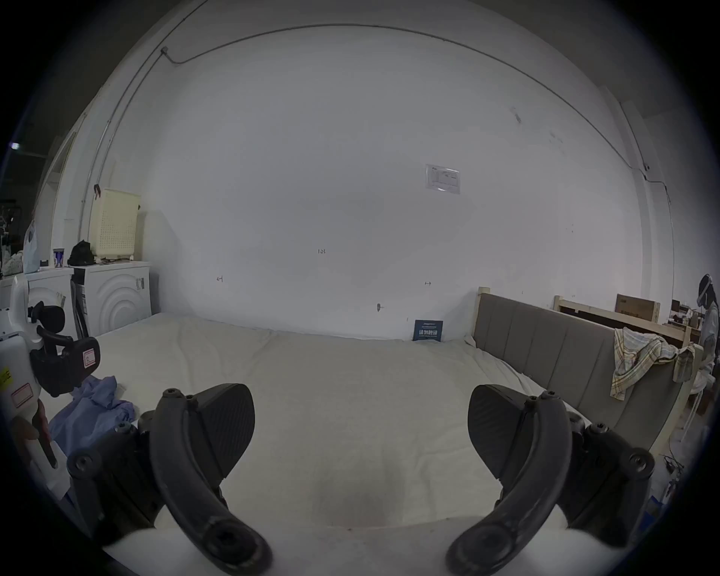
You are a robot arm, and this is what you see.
Does the gap between the lens and the point at column 453, row 182 exceed 60cm? Write 1 for yes and 0 for no. 1
Give the depth of the point at column 181, row 278 relative to the camera. Use centimetres. 113.0
How far would I have to move to get from the point at column 453, row 182 to the point at column 518, row 171 in a straight line, in centimetres? 60.6
What distance separates the point at column 325, row 115 from the point at column 181, row 278, in centimetres? 143.3
quick q: the point at column 344, row 267 under 170cm from the cam? Write 1 for yes and 0 for no. 1
Estimate the distance from the camera to the point at column 325, row 115. Use centimetres. 104.3
At what distance from the camera does the point at column 315, row 107 appear, in centimetres? 103.0
Give me the range from the camera to the point at column 371, row 231. Use centimetres. 114.3
